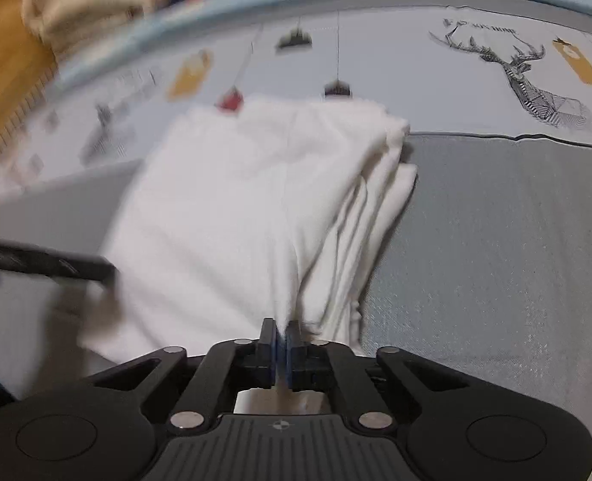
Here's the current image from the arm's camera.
The segment joining the white garment @ column 251, row 204 and pixel column 328, row 220 has a length of 4.7 cm.
From the viewpoint of this photo, pixel column 137, row 300 is 18.1 cm away.
Taking depth into account, pixel column 440, row 26 and pixel column 76, row 222 are 57.6 cm apart.
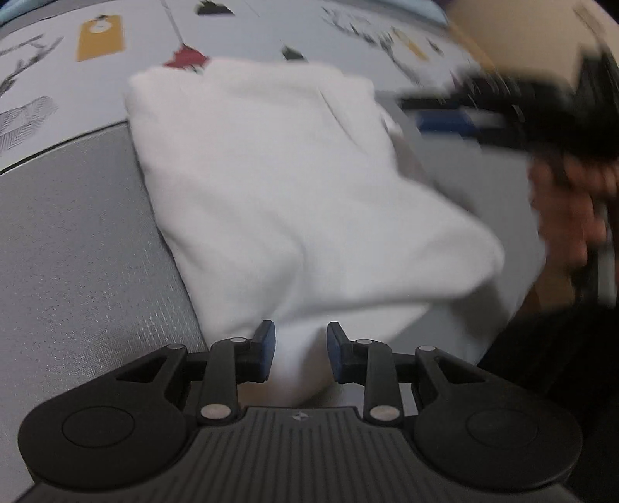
The segment joining pixel column 219, row 461 and pixel column 378, row 39 has a length of 60.9 cm.
From the viewpoint of this photo, the white garment @ column 293, row 201 is 18.6 cm away.
Taking depth into account, the white garment @ column 293, row 201 and the pale printed sheet @ column 247, row 35 are 26.6 cm apart.
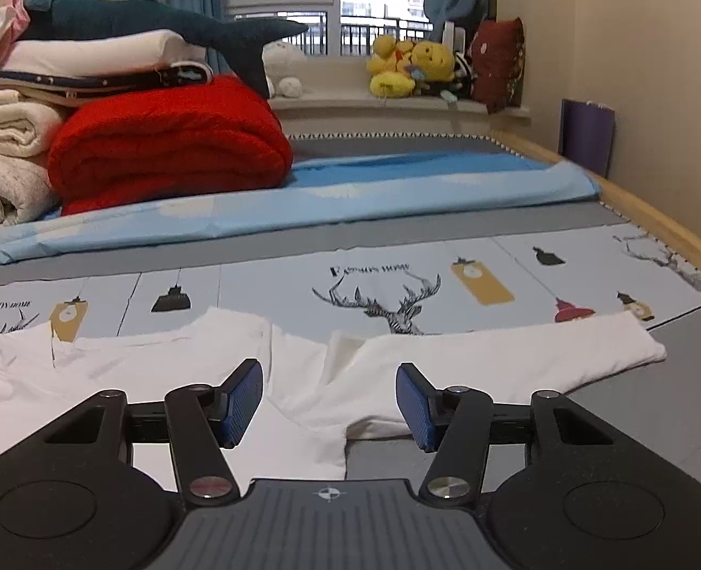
The segment joining pixel column 389, row 72 and pixel column 125, row 246 has a length of 111.1 cm.
From the viewpoint of this photo, pixel column 172, row 154 is 76.8 cm away.
Taking depth into account, pixel column 449, row 90 and the bed @ column 442, row 231 are 96.5 cm apart.
